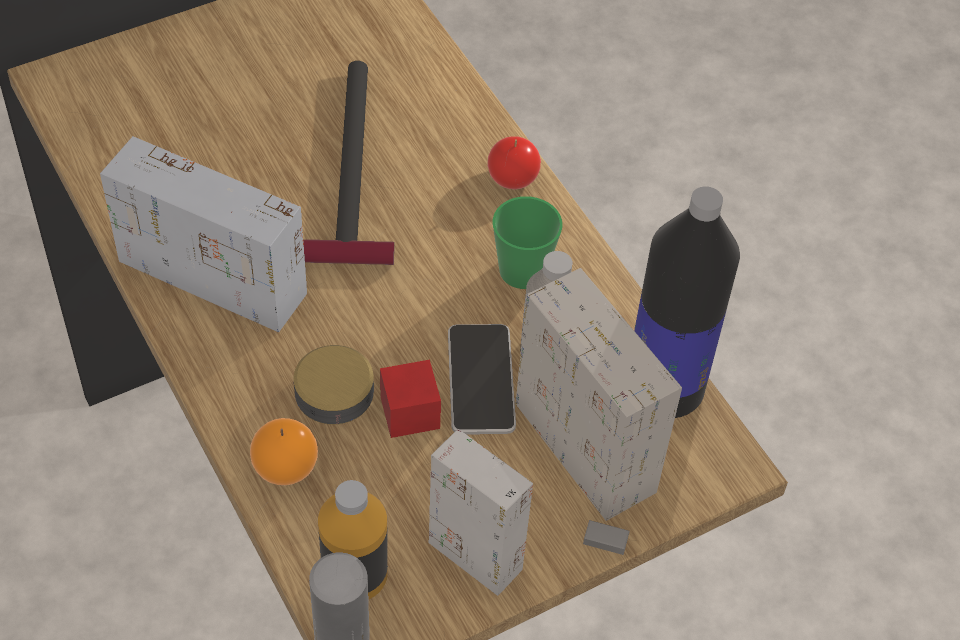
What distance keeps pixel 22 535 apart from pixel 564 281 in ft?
4.006

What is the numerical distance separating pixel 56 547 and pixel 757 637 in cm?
106.0

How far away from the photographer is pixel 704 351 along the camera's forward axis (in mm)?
1695

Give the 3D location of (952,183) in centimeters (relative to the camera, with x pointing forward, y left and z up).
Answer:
(301.3, -86.1, 24.9)

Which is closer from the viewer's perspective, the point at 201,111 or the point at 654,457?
the point at 654,457

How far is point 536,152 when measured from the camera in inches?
76.51

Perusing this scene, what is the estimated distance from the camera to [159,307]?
6.055ft

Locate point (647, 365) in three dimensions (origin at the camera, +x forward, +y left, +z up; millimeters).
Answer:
(1583, -160, -44)

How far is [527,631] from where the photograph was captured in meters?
2.445

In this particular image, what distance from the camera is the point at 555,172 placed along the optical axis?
299.2cm

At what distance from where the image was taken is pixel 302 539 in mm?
1678

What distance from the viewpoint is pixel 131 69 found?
206.5 cm

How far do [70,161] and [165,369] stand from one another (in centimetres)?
33.1

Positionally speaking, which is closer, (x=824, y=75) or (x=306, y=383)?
(x=306, y=383)

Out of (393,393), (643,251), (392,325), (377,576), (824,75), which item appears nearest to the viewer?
(377,576)

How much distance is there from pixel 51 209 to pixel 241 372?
619 millimetres

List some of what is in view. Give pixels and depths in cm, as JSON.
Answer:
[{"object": "phone", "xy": [481, 379], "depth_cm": 179.4}, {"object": "box", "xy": [478, 511], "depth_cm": 155.4}]

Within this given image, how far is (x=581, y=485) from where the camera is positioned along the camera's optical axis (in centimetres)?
172.0
